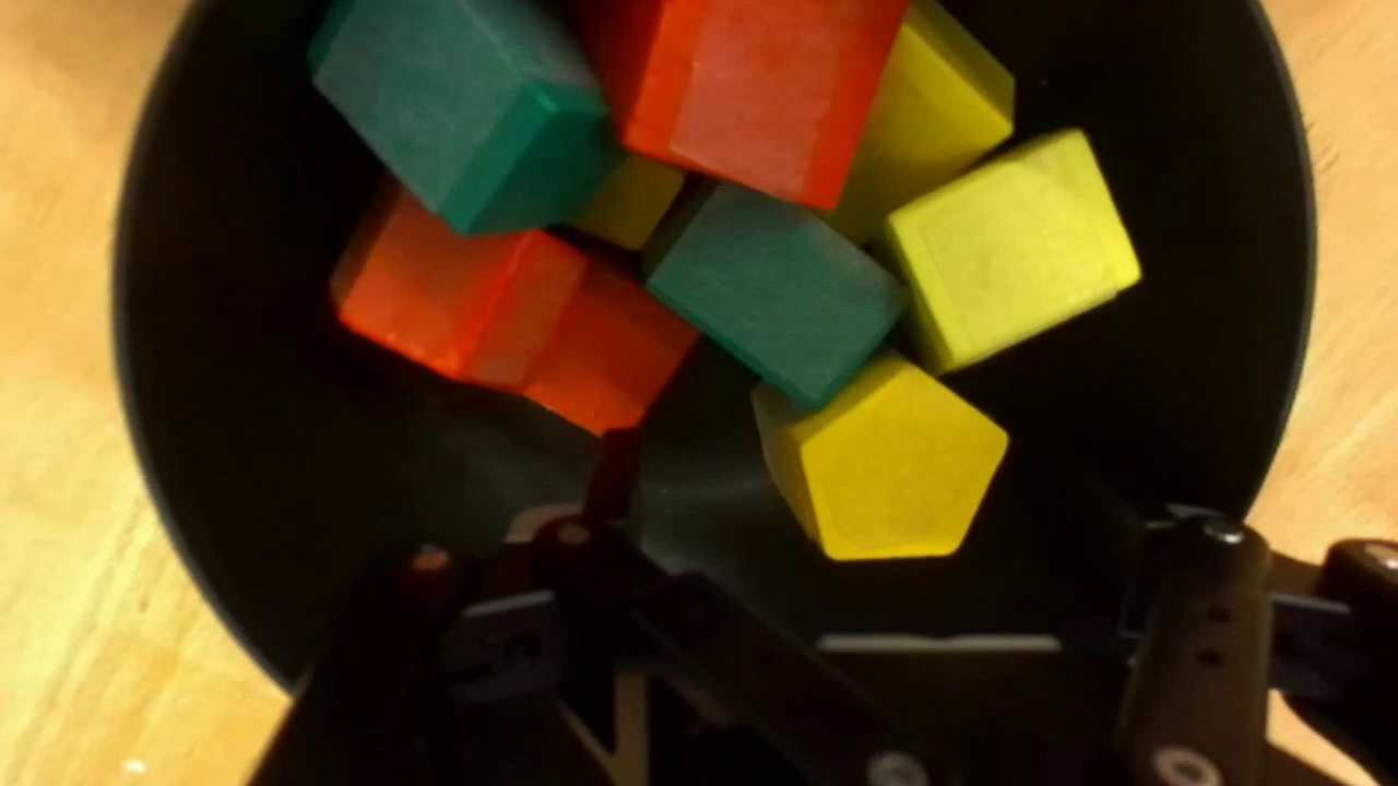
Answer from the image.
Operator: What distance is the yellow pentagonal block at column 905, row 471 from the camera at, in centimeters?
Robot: From the lens, the yellow pentagonal block at column 905, row 471 is about 13.6 centimeters away.
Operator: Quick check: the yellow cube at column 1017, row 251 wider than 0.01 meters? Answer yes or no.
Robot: Yes.
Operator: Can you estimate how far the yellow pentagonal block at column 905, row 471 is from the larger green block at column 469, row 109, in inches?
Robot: The actual distance between the larger green block at column 469, row 109 and the yellow pentagonal block at column 905, row 471 is close to 3.5 inches.
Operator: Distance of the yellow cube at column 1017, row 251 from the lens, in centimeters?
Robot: From the lens, the yellow cube at column 1017, row 251 is about 12.4 centimeters away.
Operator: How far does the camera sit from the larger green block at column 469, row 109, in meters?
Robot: Relative to the camera, the larger green block at column 469, row 109 sits at a depth of 0.112 meters.
